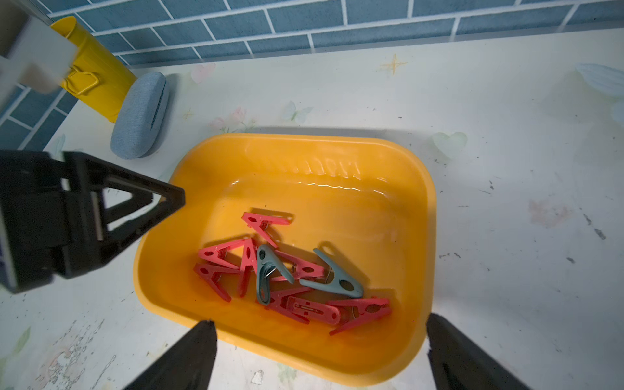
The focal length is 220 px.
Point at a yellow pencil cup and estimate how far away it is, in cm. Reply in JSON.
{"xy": [98, 80], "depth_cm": 34.3}
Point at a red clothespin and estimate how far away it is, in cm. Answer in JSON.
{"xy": [367, 305], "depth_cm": 19.1}
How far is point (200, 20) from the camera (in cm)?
38.9
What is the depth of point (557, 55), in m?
0.253
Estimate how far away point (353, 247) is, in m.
0.222
